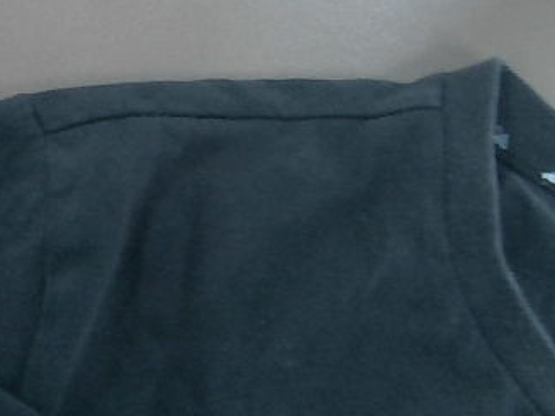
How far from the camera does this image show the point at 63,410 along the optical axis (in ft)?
0.623

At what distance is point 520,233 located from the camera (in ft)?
0.814

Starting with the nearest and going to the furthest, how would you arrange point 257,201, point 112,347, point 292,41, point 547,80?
point 112,347 → point 257,201 → point 292,41 → point 547,80

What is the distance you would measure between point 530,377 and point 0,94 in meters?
0.169

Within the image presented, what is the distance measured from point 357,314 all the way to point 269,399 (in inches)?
1.36

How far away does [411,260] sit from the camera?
0.231 metres

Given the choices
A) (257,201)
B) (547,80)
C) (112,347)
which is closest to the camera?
(112,347)

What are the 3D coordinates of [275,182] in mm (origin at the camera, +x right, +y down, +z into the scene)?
(-1, -7, 224)

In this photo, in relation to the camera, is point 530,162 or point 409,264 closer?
point 409,264

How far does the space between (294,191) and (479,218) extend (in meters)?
0.054

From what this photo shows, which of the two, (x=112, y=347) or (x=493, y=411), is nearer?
(x=112, y=347)

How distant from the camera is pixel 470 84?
243 millimetres

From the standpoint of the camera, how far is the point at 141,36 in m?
0.229

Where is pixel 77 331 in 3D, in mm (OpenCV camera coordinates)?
(-50, 31, 195)

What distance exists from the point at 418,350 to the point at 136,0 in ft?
0.425

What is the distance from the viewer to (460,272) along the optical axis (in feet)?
0.764

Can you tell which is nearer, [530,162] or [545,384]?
[545,384]

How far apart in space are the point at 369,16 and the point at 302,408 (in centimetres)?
12.4

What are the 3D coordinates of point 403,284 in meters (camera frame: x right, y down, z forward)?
(0.035, 0.022, 0.229)

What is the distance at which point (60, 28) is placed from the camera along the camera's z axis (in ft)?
0.728

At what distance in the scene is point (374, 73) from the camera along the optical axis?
0.251 m

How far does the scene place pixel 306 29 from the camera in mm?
247

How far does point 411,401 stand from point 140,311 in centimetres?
7.9
